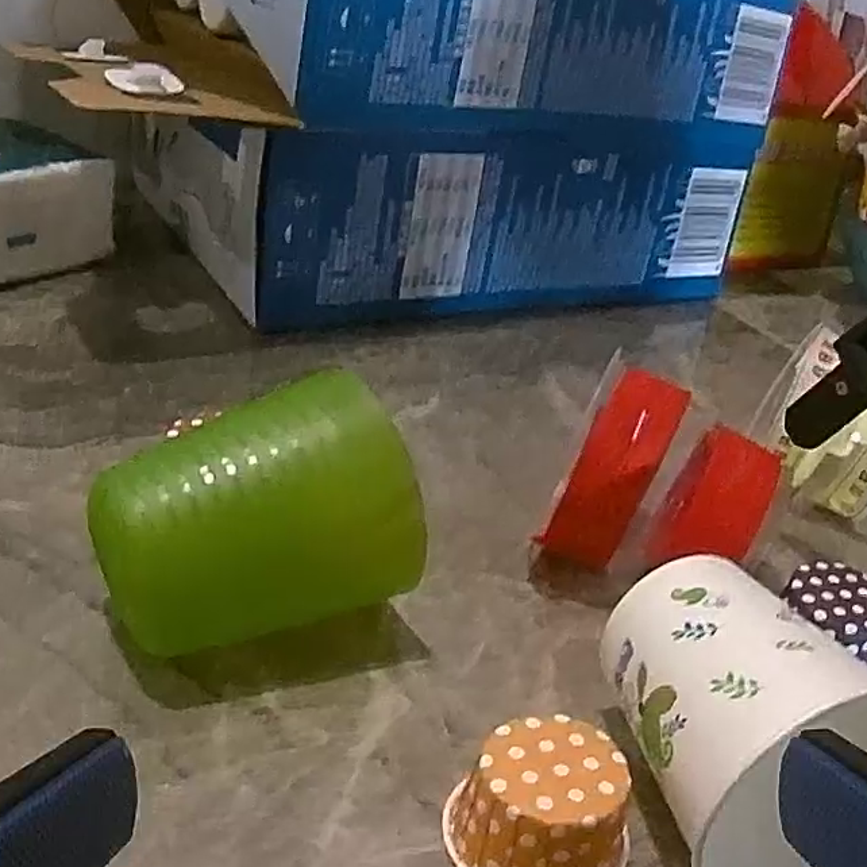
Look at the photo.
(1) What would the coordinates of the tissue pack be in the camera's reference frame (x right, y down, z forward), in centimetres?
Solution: (-22.8, -15.7, 46.1)
